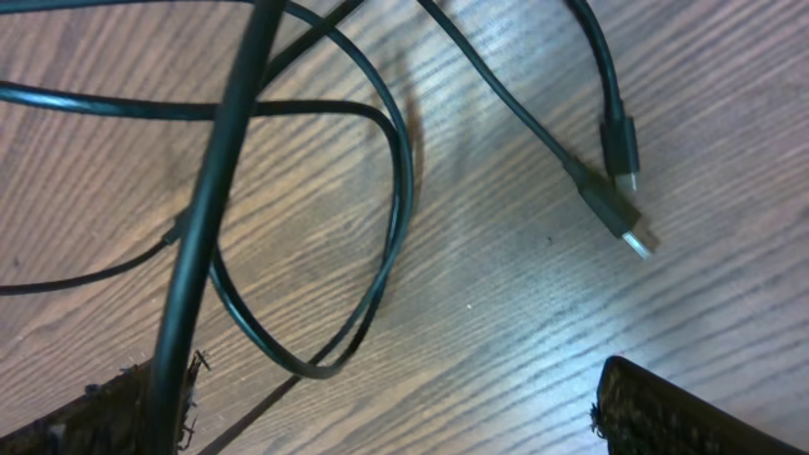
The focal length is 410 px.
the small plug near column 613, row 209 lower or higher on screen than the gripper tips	higher
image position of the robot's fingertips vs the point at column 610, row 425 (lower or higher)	higher
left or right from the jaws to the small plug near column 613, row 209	right
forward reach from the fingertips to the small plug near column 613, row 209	85 mm
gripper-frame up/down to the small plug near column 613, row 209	up by 7 mm
